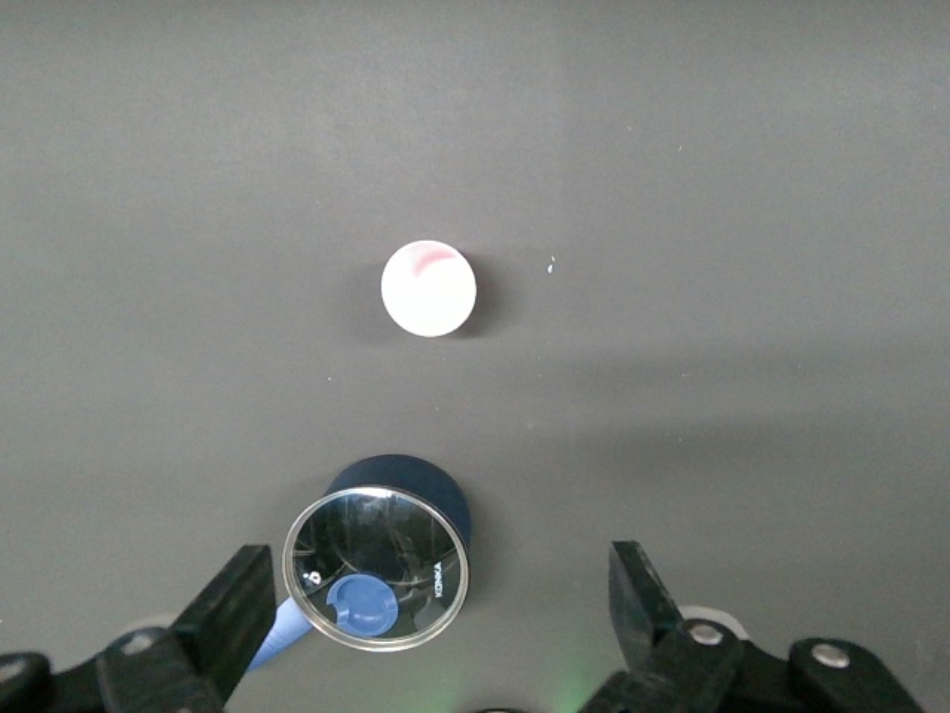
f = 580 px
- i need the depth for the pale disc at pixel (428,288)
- Looks like 47.6 cm.
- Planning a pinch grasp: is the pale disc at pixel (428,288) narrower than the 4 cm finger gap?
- no
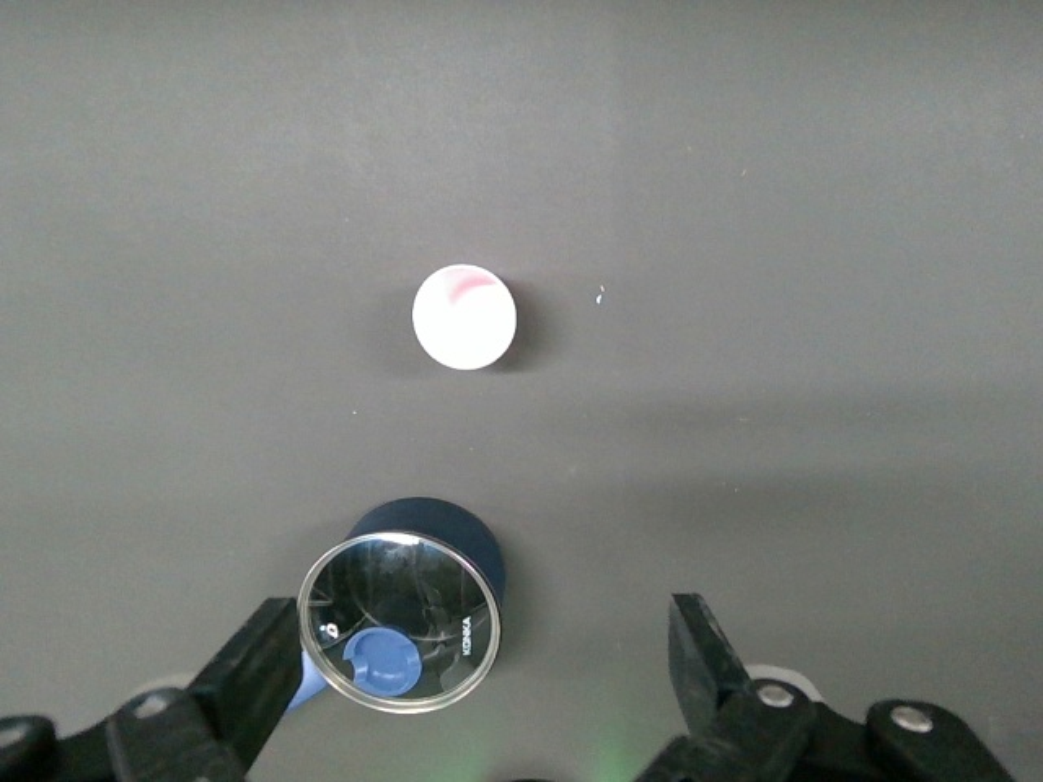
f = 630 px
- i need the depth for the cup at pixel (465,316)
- Looks like 47.8 cm.
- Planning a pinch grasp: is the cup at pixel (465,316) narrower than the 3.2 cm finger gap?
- no
